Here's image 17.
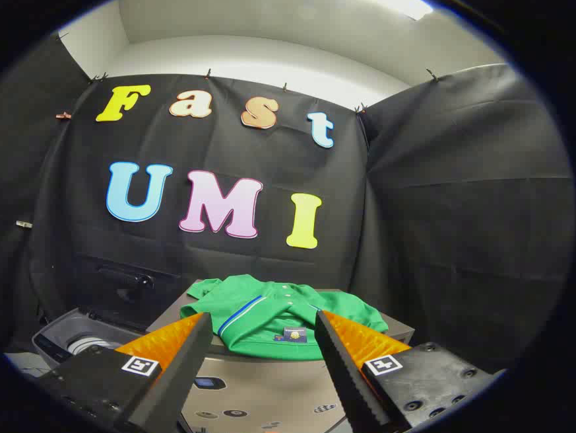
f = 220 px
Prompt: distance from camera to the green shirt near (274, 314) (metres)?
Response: Approximately 0.262 m.

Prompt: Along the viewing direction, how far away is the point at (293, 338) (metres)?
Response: Approximately 0.227 m.

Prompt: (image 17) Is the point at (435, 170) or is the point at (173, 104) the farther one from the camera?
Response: The point at (173, 104).

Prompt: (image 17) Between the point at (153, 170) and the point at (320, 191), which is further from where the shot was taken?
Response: The point at (320, 191).

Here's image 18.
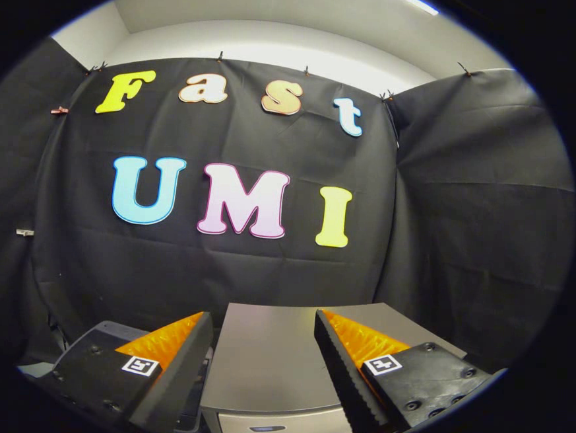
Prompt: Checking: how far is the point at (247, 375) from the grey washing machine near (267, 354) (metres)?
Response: Approximately 0.063 m.

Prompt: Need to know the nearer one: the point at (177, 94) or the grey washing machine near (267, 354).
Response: The grey washing machine near (267, 354).

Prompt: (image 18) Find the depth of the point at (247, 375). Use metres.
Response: Approximately 0.194 m.

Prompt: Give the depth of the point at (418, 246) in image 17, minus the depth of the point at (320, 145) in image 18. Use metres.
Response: -0.185 m.

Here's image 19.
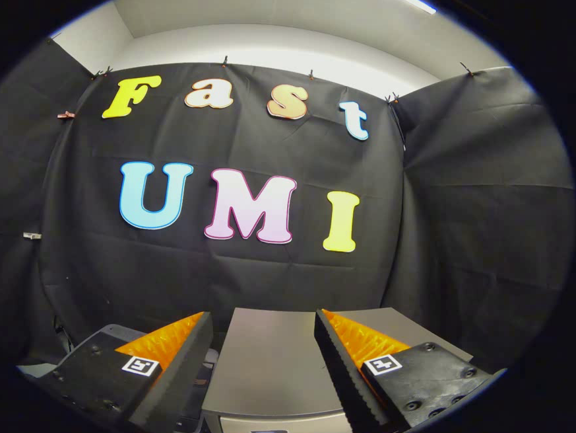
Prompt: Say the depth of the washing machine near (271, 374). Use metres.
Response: Approximately 0.210 m.

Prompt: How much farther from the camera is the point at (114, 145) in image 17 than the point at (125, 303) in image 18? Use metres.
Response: 0.122 m.

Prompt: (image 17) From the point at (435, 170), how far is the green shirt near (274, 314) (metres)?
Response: Approximately 0.867 m.

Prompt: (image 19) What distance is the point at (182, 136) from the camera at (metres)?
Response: Approximately 0.795 m.

